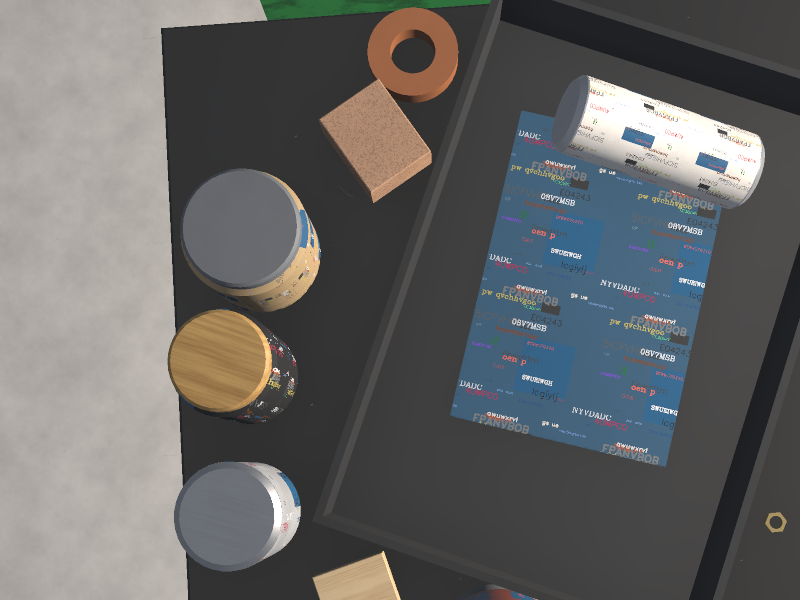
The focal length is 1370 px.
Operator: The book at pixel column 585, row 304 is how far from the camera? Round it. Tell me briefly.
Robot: Depth: 37 inches.
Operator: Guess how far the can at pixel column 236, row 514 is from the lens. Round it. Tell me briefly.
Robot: Around 33 inches.
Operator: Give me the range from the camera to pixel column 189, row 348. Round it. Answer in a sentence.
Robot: The camera is 32 inches from pixel column 189, row 348.
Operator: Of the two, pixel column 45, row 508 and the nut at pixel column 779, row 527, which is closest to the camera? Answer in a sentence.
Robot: I'd say the nut at pixel column 779, row 527.
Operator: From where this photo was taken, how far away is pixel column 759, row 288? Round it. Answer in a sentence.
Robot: It's roughly 38 inches from the lens.
